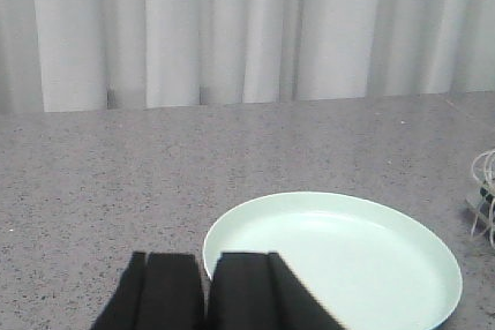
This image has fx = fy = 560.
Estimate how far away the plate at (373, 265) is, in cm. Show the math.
Real size ≈ 18.9 cm
Edges: (231, 209), (452, 311)
Size in the image = √((452 − 231)² + (311 − 209)²) = 243 px
Distance = focal length × real size / size in the image = 560 × 18.9 / 243 = 43.6 cm
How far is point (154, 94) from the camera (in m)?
0.780
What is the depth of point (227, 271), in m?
0.108
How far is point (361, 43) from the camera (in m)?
0.768
